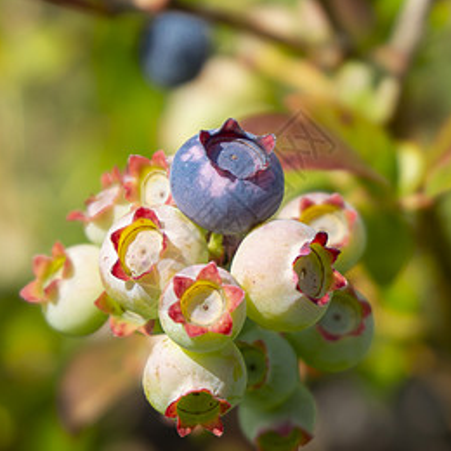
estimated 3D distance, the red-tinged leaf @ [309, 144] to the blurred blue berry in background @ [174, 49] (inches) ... 3
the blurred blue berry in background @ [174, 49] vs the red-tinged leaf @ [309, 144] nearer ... red-tinged leaf
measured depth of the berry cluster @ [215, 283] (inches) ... 5
